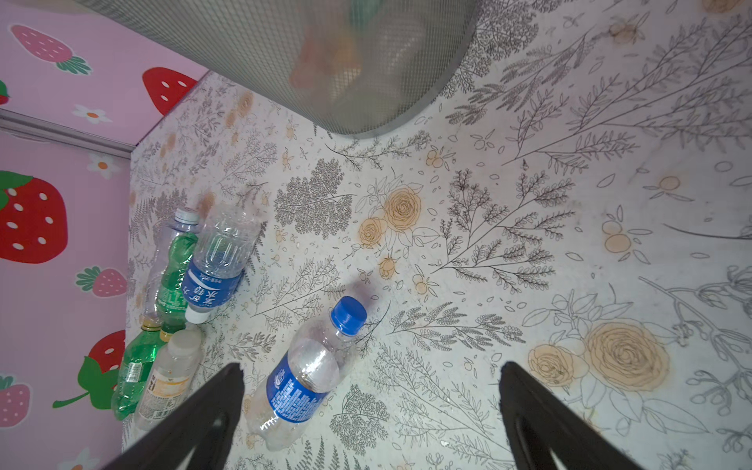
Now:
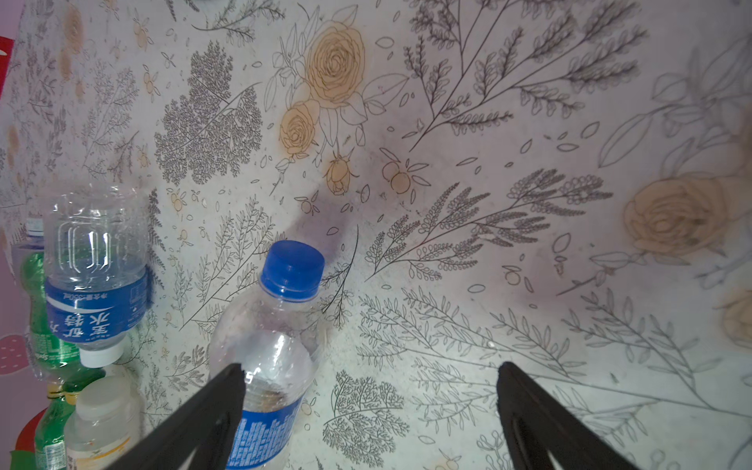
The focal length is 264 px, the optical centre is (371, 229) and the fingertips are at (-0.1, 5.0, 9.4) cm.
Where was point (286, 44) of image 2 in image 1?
[378, 183]
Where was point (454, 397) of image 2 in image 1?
[419, 424]
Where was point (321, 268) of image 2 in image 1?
[365, 320]
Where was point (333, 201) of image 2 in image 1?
[379, 280]
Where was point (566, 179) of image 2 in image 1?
[505, 325]
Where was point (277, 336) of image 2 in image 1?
[321, 347]
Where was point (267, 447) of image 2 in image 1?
[304, 413]
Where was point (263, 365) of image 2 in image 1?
[309, 362]
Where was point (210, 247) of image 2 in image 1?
[292, 273]
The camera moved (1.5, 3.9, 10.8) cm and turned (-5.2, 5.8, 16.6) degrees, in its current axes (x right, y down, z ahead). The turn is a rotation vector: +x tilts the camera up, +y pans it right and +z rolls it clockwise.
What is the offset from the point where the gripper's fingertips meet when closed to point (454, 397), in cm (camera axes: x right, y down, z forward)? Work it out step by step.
Same point in image 1: (419, 424)
Lens distortion: small, but non-square pixels can throw off triangulation
Depth ≈ 13.9 cm
Right of the camera ≈ 4.4 cm
Down from the camera ≈ 8.3 cm
Offset = (right, down, depth) - fingertips = (4.4, 8.3, 13.9) - (-0.1, 5.0, 9.4) = (4.5, 3.3, 4.5) cm
Between the fingers? no
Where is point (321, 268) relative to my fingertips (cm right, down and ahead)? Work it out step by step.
Same point in image 1: (365, 320)
Lens distortion: small, but non-square pixels can throw off triangulation
Depth ≈ 13.8 cm
Right of the camera = (x - centre x) × depth / focal length = (321 - 371) × 13.8 / 264 = -2.6 cm
Down from the camera = (y - centre y) × depth / focal length = (268 - 229) × 13.8 / 264 = 2.0 cm
Offset = (right, down, depth) - fingertips = (-2.6, 2.0, 13.8) - (-0.1, 5.0, 9.4) = (-2.5, -3.0, 4.4) cm
Between the fingers? no
